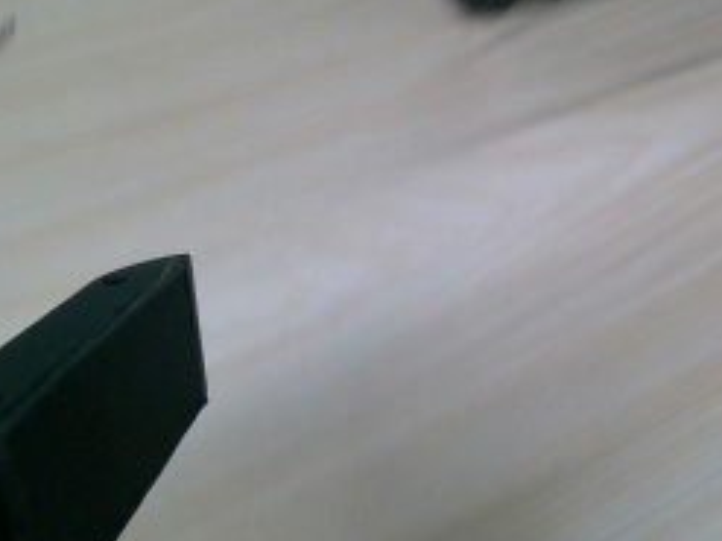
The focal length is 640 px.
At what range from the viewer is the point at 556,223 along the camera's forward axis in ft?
0.646

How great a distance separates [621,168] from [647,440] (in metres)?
0.091

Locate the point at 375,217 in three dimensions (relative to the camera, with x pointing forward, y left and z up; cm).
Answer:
(20.4, -0.5, 1.7)

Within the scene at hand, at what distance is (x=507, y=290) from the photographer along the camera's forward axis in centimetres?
18.8

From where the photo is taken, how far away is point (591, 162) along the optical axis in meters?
0.206

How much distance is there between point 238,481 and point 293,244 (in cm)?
7.1

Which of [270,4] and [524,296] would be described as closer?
[524,296]

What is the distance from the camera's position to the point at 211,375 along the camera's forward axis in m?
0.186

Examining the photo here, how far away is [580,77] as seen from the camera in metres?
0.224

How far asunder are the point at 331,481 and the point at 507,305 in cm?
6.9

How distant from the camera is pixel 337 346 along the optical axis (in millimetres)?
186

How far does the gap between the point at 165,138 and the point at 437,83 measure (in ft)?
0.317

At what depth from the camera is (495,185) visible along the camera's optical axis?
0.206m

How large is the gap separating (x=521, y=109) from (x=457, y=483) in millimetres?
129

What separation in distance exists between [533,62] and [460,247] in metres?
0.085

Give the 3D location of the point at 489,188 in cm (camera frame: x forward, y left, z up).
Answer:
(20.5, -4.3, 2.7)

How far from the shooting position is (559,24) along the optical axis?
23.7 cm

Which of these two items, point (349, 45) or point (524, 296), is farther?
point (349, 45)

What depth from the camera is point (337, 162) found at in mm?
216

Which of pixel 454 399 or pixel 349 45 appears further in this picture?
pixel 349 45

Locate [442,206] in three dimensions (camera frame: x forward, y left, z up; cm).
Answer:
(20.4, -2.7, 2.1)
